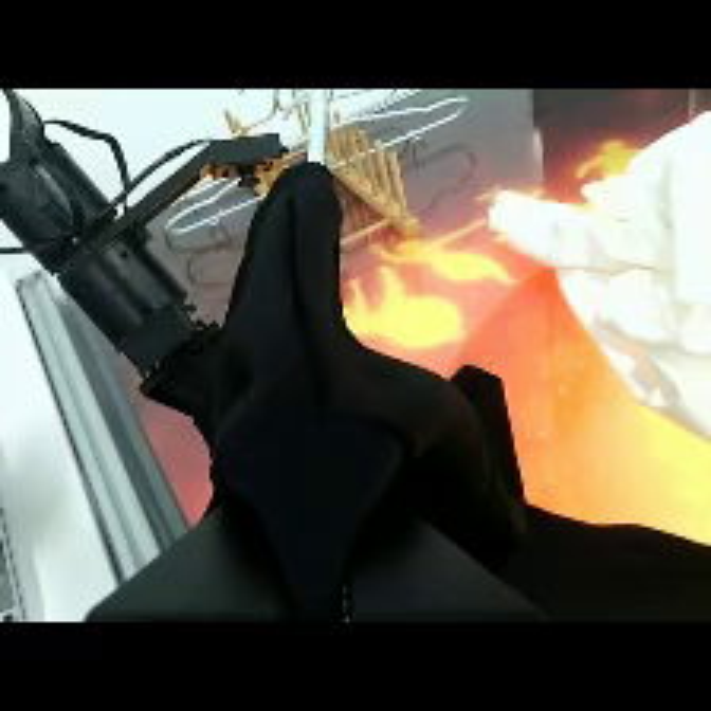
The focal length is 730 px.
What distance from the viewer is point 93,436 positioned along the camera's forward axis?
772 millimetres

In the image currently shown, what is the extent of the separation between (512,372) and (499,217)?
0.706 ft

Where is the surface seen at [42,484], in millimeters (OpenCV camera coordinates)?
(-268, 91, 735)

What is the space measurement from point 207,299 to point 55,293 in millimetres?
261

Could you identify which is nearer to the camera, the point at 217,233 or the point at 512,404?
the point at 512,404

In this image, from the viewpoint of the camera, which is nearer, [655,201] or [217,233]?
[655,201]

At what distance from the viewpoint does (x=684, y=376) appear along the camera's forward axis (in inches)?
22.99

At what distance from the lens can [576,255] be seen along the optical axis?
711 millimetres

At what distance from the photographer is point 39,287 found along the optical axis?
105.6 cm

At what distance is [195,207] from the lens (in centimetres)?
111.4

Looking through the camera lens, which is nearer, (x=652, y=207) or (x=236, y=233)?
(x=652, y=207)

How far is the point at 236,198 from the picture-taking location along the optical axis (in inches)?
43.40

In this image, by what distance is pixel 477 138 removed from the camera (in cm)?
104.3

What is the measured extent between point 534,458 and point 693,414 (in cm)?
12.4

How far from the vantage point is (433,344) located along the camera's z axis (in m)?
0.741

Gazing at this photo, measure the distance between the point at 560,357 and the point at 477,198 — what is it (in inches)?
12.88

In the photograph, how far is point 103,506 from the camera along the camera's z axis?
2.267ft

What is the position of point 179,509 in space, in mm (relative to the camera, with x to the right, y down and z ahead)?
(-117, 105, 662)

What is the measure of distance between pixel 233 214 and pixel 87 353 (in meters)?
0.319

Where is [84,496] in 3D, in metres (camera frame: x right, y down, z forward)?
(-0.218, 0.100, 0.706)

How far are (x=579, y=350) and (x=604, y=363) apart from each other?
0.094 ft
